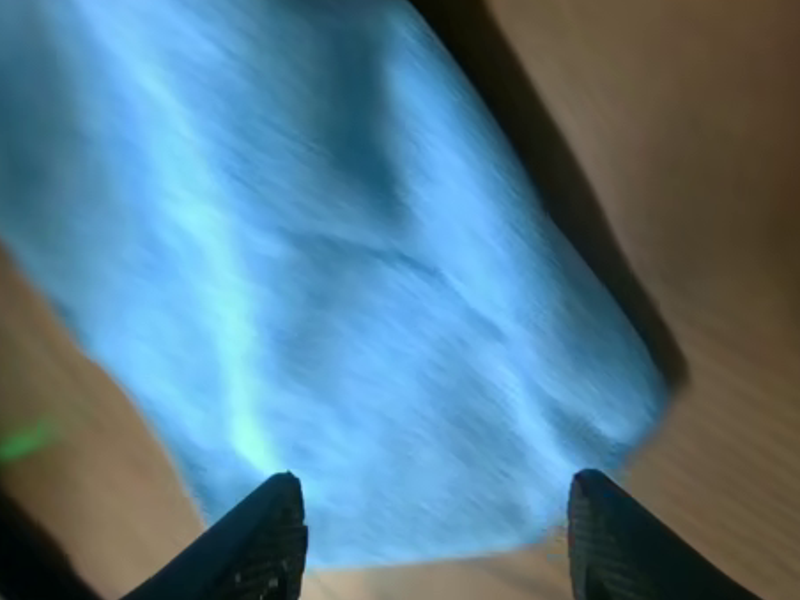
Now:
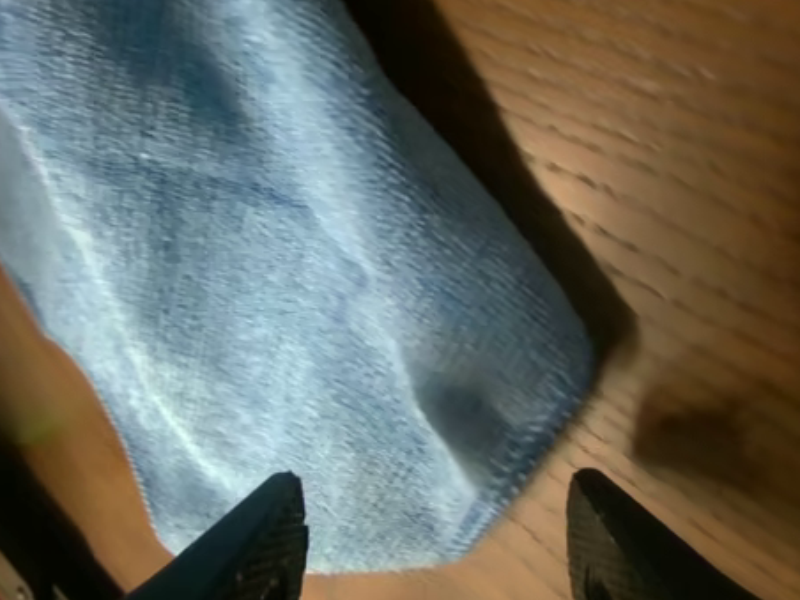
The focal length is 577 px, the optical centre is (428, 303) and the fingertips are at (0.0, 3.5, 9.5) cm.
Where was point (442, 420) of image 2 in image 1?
[556, 436]
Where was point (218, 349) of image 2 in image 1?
[324, 374]
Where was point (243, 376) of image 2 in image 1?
[347, 401]
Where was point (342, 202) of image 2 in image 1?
[497, 279]
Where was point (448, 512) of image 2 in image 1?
[541, 508]
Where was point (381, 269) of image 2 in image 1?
[527, 330]
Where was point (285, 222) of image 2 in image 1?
[420, 283]
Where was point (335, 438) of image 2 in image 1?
[442, 451]
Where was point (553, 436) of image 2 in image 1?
[639, 450]
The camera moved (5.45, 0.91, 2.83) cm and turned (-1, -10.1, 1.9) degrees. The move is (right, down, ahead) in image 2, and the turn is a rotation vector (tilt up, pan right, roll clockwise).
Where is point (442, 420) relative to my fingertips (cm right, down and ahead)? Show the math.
Same point in image 1: (556, 436)
Lens distortion: small
Without the rotation = (556, 436) rotated by (1, 10.1, -1.9) degrees = (672, 427)
Disparity in x = 672 - 442 = 230 px
Pixels from centre = 672 - 428 = 244 px
Depth = (focal length * move right - pixels from centre * move ahead) / disparity = (577 * 5.45 - 244 * 2.83) / 230 = (3144.65 - 690.52) / 230 = 2454.13 / 230 = 10.7 cm
Right of the camera = (x - centre x) * depth / focal length = (442 - 428) * 10.7 / 577 = 0.3 cm
Down from the camera = (y - centre y) * depth / focal length = (420 - 303) * 10.7 / 577 = 2.2 cm
From the fingertips = (right, down, depth) - fingertips = (0.3, 2.2, 10.7) - (0.0, 3.5, 9.5) = (0.3, -1.3, 1.2) cm
Would closing now pinch that exact spot? no
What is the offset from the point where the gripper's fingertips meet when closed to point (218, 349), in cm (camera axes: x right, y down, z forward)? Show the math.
Same point in image 1: (324, 374)
Lens distortion: small
Without the rotation = (324, 374) rotated by (1, 10.1, -1.9) degrees = (429, 364)
Disparity in x = 429 - 218 = 211 px
Pixels from centre = 429 - 428 = 1 px
Depth = (focal length * move right - pixels from centre * move ahead) / disparity = (577 * 5.45 - 1 * 2.83) / 211 = (3144.65 - 2.83) / 211 = 3141.82 / 211 = 14.9 cm
Right of the camera = (x - centre x) * depth / focal length = (218 - 428) * 14.9 / 577 = -5.4 cm
Down from the camera = (y - centre y) * depth / focal length = (349 - 303) * 14.9 / 577 = 1.2 cm
From the fingertips = (right, down, depth) - fingertips = (-5.4, 1.2, 14.9) - (0.0, 3.5, 9.5) = (-5.4, -2.3, 5.4) cm
Would closing now pinch that exact spot? no
